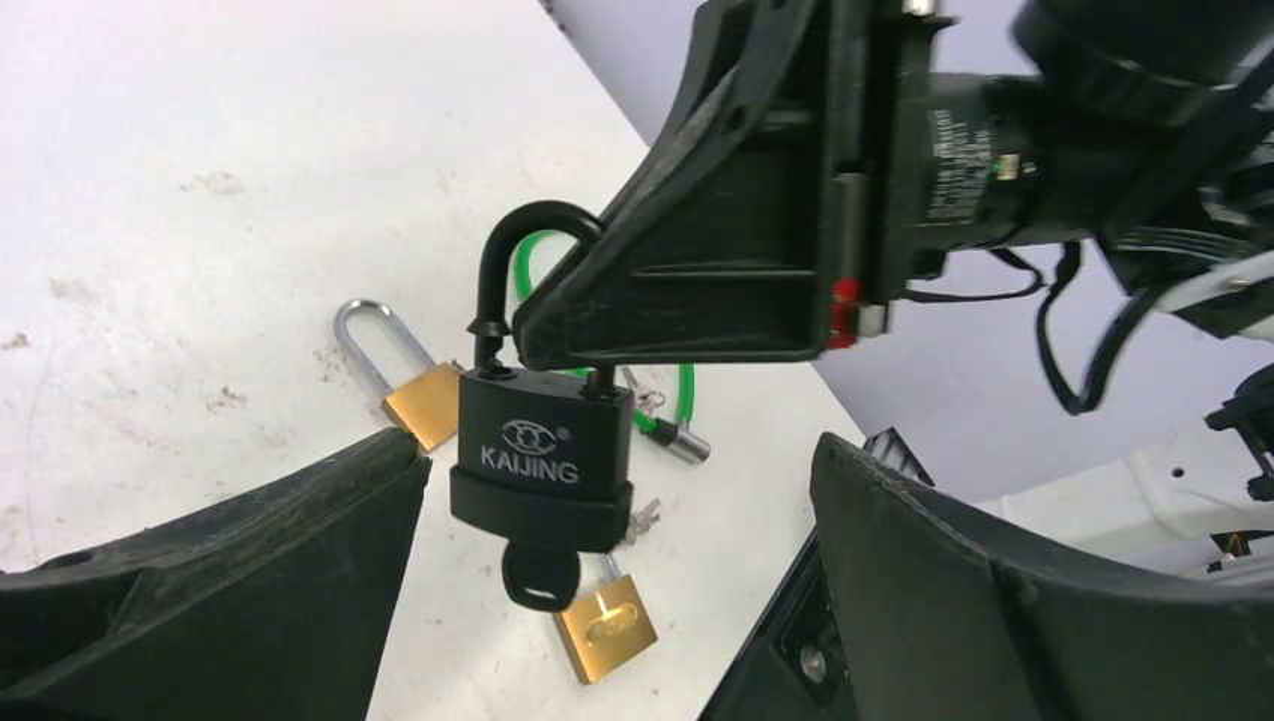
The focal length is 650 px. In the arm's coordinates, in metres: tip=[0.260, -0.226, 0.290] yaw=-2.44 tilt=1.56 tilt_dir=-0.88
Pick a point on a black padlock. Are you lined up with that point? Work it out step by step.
Black padlock: at (544, 451)
Spot straight below the gripper: (489, 528)
Error right in the picture ≈ 0.003 m
Error up in the picture ≈ 0.016 m
Picture right, in the arm's axes = (cos(yaw), sin(yaw)) = (cos(-2.44), sin(-2.44)) = (-0.764, -0.645)
Picture up, in the arm's axes = (-sin(yaw), cos(yaw)) = (0.645, -0.764)
Move = error right × picture right + error up × picture up = 0.003 × (-0.764, -0.645) + 0.016 × (0.645, -0.764) = (0.008, -0.014) m
Target = tip + move = (0.260, -0.226) + (0.008, -0.014) = (0.268, -0.240) m
Distance to move = √(0.008² + (-0.014)²) = 0.016 m
Lined up (within 0.02 m)? 0.016 < 0.02, so yes
